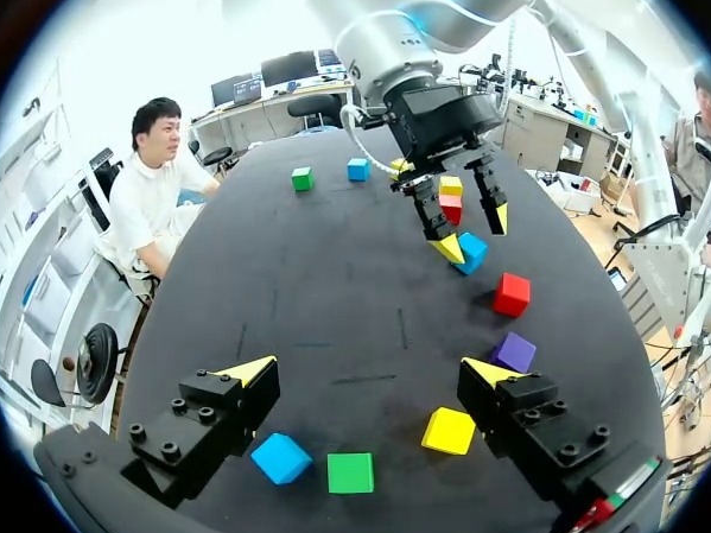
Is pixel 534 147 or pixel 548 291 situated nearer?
pixel 548 291

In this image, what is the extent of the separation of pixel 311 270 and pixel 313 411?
160mm

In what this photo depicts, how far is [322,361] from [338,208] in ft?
0.76

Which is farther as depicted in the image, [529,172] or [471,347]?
[529,172]

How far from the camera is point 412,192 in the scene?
223mm

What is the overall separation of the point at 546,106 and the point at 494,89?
0.53 meters

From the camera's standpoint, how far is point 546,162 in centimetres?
144.4

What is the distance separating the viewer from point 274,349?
0.23m

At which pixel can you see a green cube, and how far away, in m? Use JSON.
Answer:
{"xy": [350, 471], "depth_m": 0.125}

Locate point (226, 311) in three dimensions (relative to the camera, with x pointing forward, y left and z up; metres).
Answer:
(0.260, 0.151, -0.052)

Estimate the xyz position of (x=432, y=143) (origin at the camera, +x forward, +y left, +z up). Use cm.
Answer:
(18.8, -6.5, 10.6)

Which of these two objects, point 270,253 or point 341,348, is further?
point 270,253

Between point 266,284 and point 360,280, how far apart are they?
11.1 cm

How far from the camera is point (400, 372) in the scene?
200 millimetres

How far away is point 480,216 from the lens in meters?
0.33

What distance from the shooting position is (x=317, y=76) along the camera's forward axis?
215.4 cm

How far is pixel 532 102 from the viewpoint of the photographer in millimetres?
1367

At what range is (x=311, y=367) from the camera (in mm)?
211
